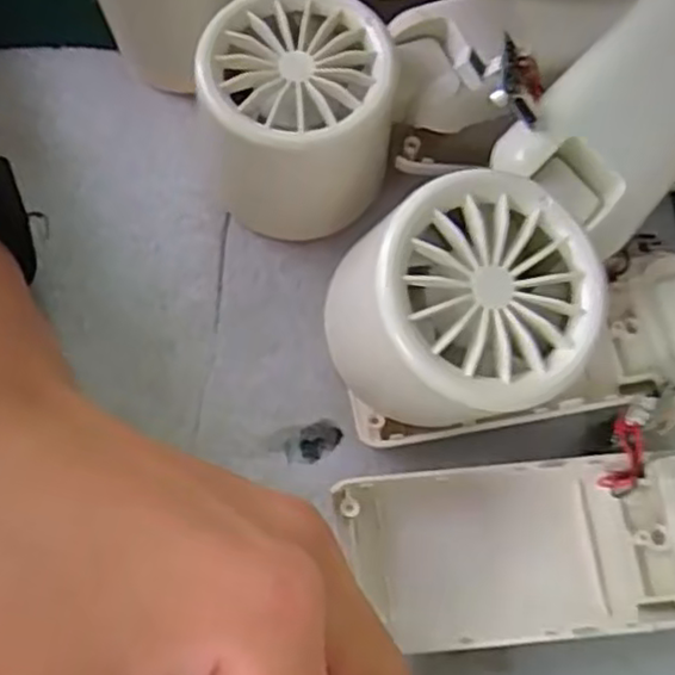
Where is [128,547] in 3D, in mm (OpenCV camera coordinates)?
(-40, 40, 155)

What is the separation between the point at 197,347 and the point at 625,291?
127 millimetres

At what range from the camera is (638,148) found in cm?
21.1

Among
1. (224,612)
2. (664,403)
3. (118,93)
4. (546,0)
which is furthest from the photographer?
(118,93)

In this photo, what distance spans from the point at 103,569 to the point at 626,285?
16.4 cm

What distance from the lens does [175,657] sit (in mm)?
153

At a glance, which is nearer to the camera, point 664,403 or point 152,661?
point 152,661

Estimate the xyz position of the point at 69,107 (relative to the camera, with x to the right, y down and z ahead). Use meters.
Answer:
(-0.090, -0.077, 0.267)

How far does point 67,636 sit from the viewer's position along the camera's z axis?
0.15m

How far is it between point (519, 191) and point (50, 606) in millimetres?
129

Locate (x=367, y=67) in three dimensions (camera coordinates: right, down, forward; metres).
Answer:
(0.008, -0.072, 0.211)

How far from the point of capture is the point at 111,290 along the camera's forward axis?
24.4cm

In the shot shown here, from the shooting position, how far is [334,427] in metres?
0.24

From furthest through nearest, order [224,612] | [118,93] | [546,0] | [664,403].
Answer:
[118,93], [546,0], [664,403], [224,612]

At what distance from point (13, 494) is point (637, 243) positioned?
18.4 centimetres

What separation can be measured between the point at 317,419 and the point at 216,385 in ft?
0.10

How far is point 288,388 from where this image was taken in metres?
0.24

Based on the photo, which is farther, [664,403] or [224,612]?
[664,403]

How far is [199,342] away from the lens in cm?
23.8

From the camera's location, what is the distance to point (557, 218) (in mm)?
184

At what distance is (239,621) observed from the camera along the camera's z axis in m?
0.15

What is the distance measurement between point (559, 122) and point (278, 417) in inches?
4.41

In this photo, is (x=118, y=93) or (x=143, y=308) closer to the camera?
(x=143, y=308)
